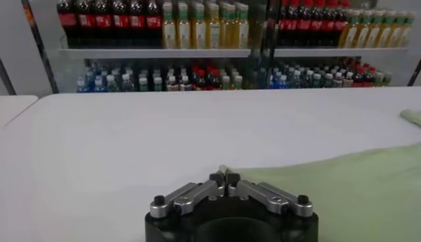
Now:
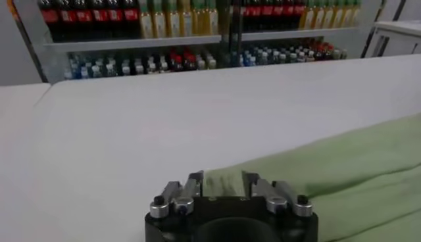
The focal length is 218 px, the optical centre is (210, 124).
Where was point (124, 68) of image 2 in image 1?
[141, 79]
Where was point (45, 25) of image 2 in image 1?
[62, 29]
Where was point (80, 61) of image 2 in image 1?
[97, 69]
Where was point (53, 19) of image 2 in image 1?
[71, 23]
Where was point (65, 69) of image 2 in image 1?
[79, 77]
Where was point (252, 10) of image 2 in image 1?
[287, 23]
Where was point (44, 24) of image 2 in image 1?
[60, 28]
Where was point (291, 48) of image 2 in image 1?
[327, 68]
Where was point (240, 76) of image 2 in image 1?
[291, 101]
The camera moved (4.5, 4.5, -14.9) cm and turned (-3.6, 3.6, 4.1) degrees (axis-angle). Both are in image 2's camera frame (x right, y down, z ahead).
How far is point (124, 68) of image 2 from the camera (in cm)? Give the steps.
Same point in image 1: (141, 79)
Lens distortion: small
With the camera's turn undone = (141, 79) rotated by (3.6, -3.6, -4.1) degrees = (121, 69)
Shift in x = 121 - 124 = -3 px, too small to triangulate
Estimated depth ≈ 121.2 cm
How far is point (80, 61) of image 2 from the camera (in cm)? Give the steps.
Same point in image 1: (97, 69)
Lens distortion: small
With the camera's turn undone = (97, 69) rotated by (3.6, -3.6, -4.1) degrees = (72, 61)
Shift in x = 72 - 80 = -8 px, too small to triangulate
Estimated depth ≈ 128.6 cm
